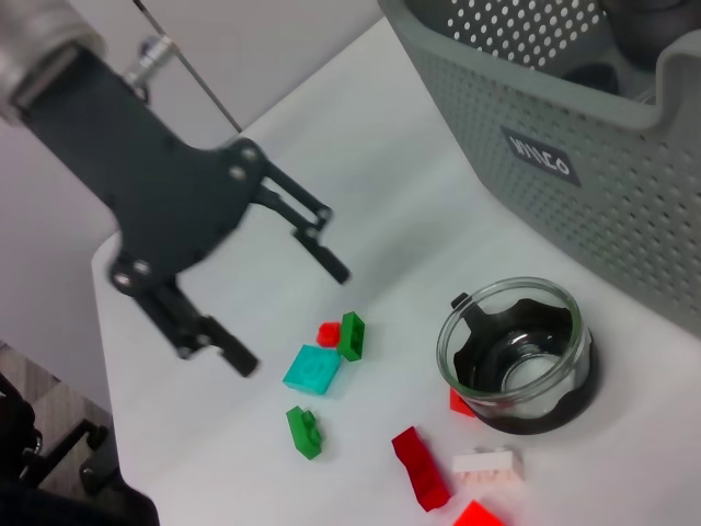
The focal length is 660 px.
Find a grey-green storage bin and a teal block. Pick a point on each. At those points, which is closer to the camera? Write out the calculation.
Grey-green storage bin: at (595, 167), depth ≈ 27.8 cm
Teal block: at (314, 366), depth ≈ 44.3 cm
Depths: 27.8 < 44.3
Answer: grey-green storage bin
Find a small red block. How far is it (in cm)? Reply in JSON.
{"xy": [330, 331], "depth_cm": 45.6}
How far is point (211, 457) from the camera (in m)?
0.457
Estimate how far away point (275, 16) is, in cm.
76.3
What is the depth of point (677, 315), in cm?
31.9
